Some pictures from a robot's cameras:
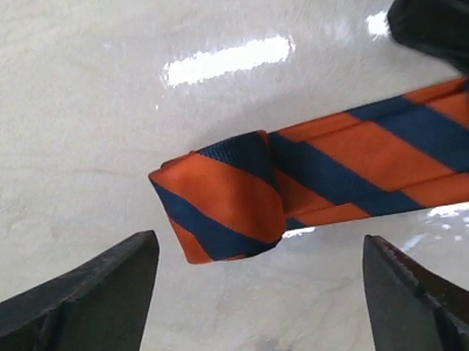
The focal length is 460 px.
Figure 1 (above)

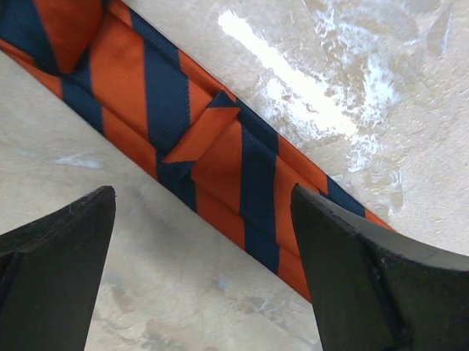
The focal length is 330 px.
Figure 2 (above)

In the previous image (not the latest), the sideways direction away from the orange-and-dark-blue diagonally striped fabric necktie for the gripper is left.
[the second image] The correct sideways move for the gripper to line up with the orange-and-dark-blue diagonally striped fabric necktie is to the left.
